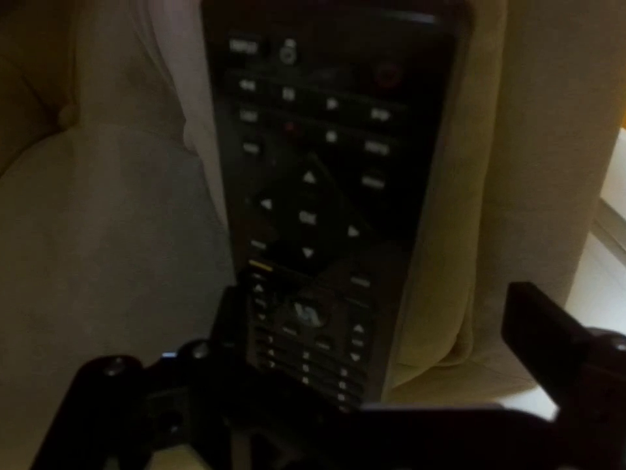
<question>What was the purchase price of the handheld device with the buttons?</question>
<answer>The photo cannot show that.</answer>
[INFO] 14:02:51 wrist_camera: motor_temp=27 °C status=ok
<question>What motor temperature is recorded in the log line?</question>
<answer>27 °C</answer>
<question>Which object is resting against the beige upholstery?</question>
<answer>A black remote control</answer>
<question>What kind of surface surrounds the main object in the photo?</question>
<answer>Beige upholstered furniture</answer>
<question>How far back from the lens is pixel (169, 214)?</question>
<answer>Maybe 22.0 centimetres.</answer>
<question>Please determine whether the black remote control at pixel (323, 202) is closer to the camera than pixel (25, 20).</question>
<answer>Yes</answer>
